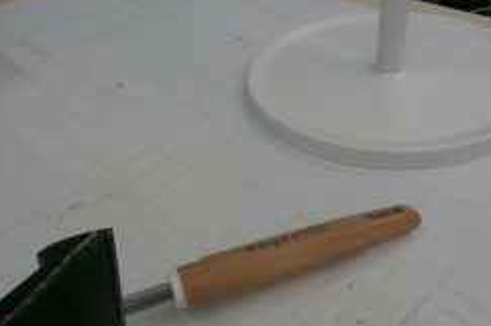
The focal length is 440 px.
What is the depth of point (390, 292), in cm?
19.8
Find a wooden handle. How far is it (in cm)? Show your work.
Location: (278, 257)
Edges: (176, 289), (418, 216)
Span in pixels = sqrt((418 - 176)**2 + (289 - 216)**2) = 253 px
True span ~ 11.8 cm
Depth = focal length * true span / span in pixels = 440 * 11.8 / 253 = 20.5 cm
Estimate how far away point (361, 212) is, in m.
0.235
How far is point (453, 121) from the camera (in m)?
0.270
